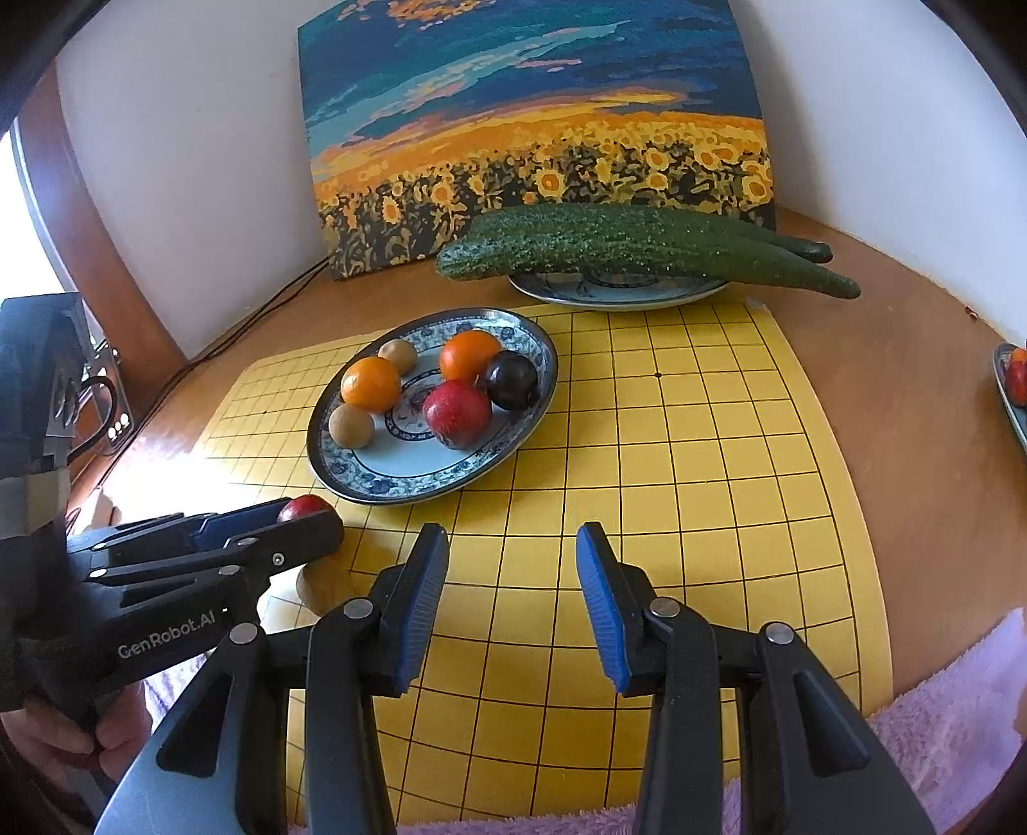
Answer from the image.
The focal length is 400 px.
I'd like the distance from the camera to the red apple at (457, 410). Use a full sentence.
The camera depth at the red apple at (457, 410) is 17.2 centimeters.

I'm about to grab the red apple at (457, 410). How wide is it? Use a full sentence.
The real-world width of the red apple at (457, 410) is close to 3.0 centimeters.

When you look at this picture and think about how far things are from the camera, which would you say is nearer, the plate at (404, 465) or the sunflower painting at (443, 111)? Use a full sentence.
Of the plate at (404, 465) and the sunflower painting at (443, 111), nearest the camera position is the plate.

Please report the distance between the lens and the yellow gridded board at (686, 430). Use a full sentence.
Seen from the camera, the yellow gridded board at (686, 430) lies at a depth of 17.4 centimeters.

